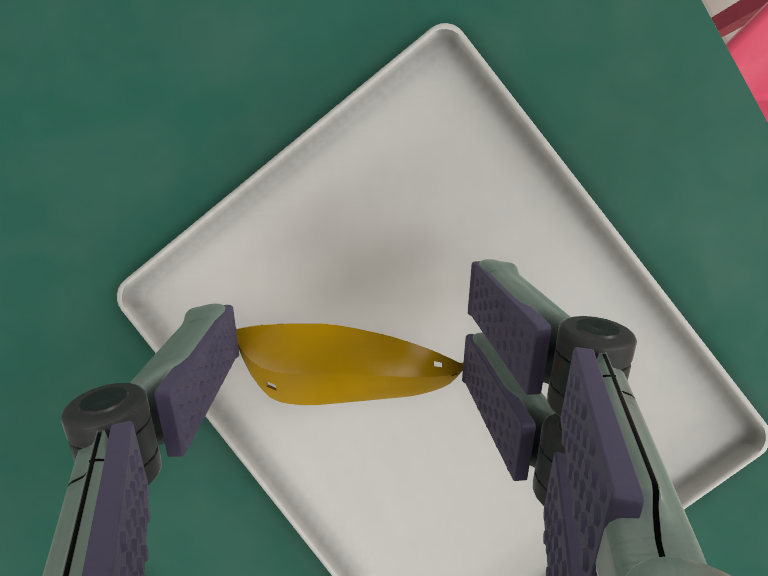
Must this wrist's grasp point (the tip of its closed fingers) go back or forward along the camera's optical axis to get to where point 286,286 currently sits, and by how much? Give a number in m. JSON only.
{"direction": "forward", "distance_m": 0.077}

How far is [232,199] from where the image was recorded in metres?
0.196

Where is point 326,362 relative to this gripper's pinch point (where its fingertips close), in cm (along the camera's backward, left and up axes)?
(-1.1, 1.0, -0.7)

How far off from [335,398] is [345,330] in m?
0.025

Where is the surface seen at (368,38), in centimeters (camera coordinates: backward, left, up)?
(-20.3, 0.7, 11.8)

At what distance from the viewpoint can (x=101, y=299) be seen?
21.4cm

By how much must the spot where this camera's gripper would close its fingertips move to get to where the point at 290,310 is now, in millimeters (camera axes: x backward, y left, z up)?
(-77, 36, 7)

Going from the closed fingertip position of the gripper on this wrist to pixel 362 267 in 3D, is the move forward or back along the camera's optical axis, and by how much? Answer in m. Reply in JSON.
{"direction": "forward", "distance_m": 0.075}

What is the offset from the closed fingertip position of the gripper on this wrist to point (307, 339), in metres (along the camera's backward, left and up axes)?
(-0.011, 0.016, 0.001)

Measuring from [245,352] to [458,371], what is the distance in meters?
0.072

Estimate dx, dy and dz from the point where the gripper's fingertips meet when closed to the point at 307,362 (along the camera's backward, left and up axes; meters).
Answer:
(-0.011, 0.016, -0.007)

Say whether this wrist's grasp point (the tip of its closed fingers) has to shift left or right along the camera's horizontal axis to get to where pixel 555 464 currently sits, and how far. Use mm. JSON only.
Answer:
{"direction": "right", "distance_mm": 45}

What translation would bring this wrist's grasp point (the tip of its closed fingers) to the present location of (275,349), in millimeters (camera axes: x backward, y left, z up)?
(-11, 26, -2)

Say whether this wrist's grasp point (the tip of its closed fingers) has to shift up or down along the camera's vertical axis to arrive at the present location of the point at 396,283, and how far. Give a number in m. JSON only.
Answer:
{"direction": "up", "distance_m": 0.020}

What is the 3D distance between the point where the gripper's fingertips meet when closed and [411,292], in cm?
7.9

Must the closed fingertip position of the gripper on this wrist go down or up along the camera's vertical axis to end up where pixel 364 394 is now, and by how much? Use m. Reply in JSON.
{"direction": "down", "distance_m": 0.019}

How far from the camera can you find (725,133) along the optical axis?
19.8 cm

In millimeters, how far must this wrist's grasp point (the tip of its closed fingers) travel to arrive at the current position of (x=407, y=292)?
79

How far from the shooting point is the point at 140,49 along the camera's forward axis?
0.208m
